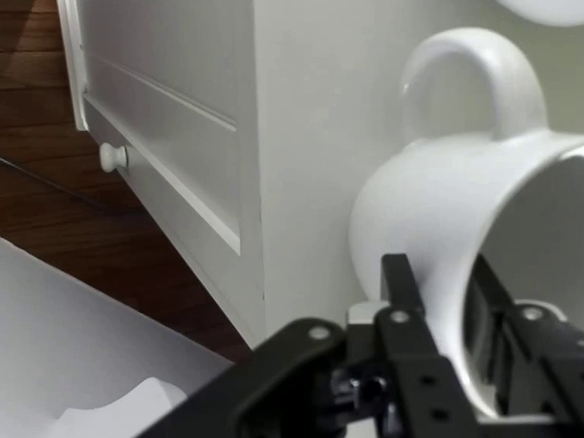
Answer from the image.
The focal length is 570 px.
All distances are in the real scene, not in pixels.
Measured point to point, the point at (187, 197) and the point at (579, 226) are 26.7 centimetres apart.
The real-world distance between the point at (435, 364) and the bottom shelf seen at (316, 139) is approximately 15.2 centimetres.
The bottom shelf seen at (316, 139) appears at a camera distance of 23.9 centimetres.
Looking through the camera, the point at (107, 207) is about 108.7 centimetres away.
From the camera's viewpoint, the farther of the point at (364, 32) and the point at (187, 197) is the point at (187, 197).
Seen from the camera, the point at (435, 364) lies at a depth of 10.0 centimetres.
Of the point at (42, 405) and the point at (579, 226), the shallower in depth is the point at (579, 226).
